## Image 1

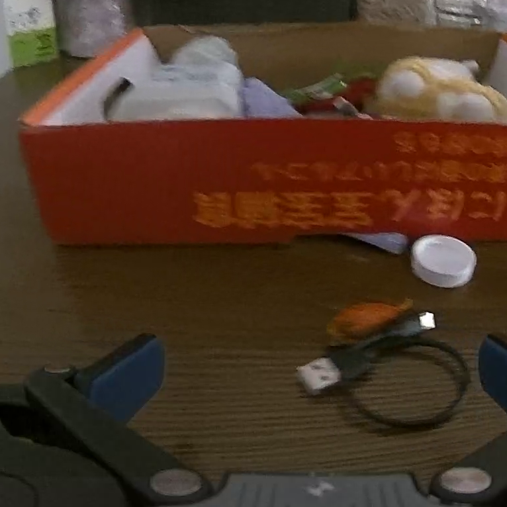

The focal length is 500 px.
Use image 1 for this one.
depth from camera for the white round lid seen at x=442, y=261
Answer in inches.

9.2

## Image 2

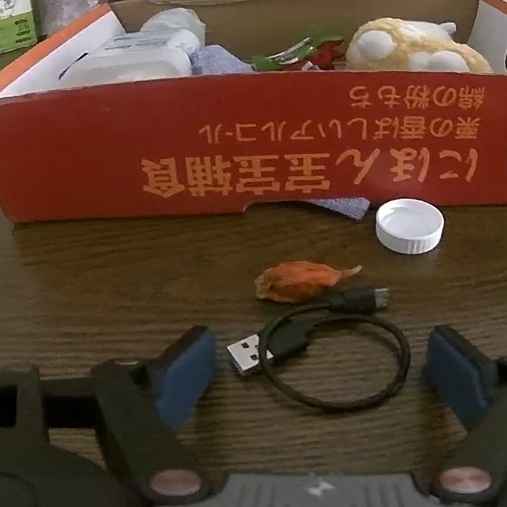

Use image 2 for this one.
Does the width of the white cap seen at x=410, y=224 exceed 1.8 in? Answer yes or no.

No.

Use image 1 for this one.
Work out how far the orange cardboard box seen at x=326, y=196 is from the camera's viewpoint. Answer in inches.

9.3

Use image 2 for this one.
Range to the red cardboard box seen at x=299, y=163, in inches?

8.7

